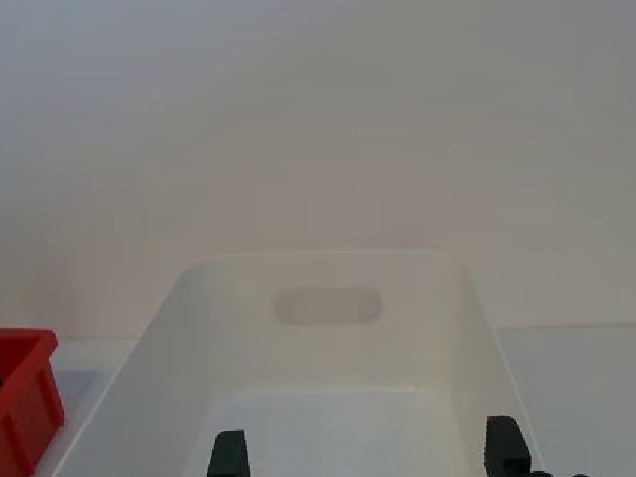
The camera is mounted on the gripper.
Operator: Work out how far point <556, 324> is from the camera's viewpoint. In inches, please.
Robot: around 20.1 inches
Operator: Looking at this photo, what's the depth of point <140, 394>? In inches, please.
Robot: around 12.7 inches
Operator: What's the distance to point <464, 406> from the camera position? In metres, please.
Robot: around 0.360 metres
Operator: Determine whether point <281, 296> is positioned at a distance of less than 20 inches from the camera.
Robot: yes
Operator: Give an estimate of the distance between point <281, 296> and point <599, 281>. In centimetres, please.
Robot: around 27.8 centimetres
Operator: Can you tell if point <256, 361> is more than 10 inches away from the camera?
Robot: yes
